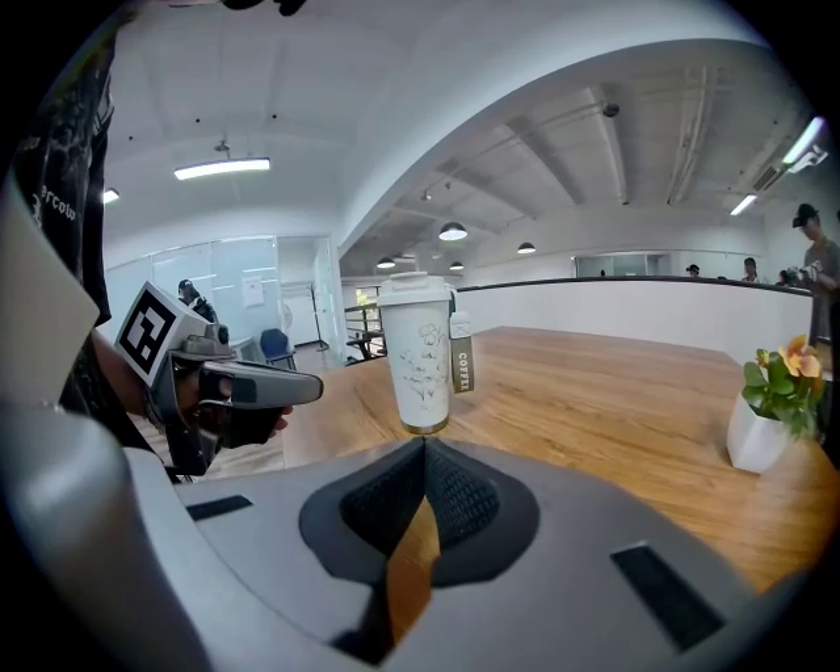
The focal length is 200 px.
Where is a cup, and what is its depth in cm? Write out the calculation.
Location: (423, 355)
Opposite edges: (388, 352), (450, 353)
Size in pixels = √((450 − 388)² + (353 − 352)²) = 62 px
Real size ≈ 7.4 cm
Distance from the camera = focal length × real size / size in pixels = 200 × 7.4 / 62 = 23.9 cm
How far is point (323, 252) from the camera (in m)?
3.576
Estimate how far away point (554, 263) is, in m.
5.146
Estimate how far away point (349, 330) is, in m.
3.809
